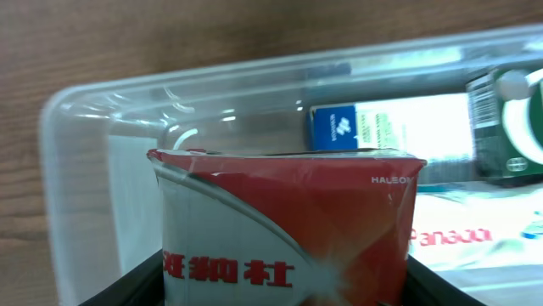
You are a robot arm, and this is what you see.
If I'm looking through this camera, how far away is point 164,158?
~6.9 centimetres

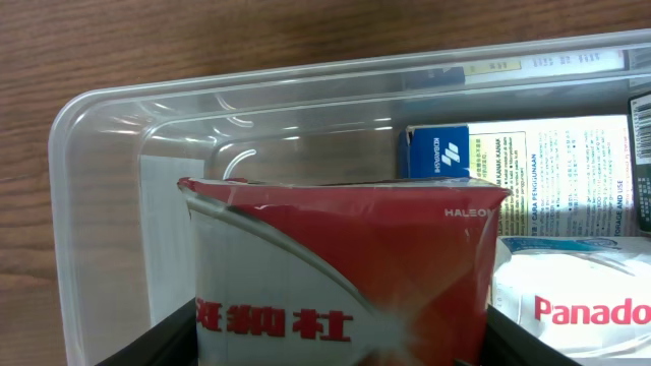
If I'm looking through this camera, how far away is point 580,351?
~13.9 centimetres

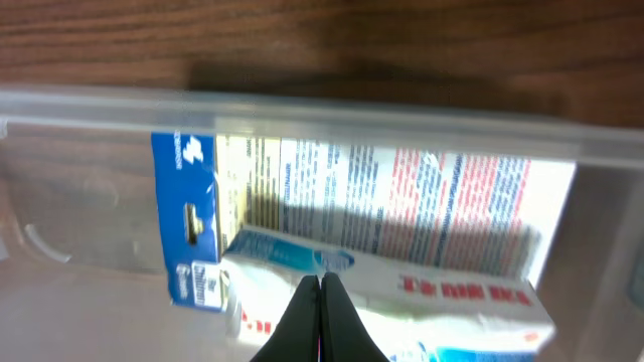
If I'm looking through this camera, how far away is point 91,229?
~19.6 centimetres

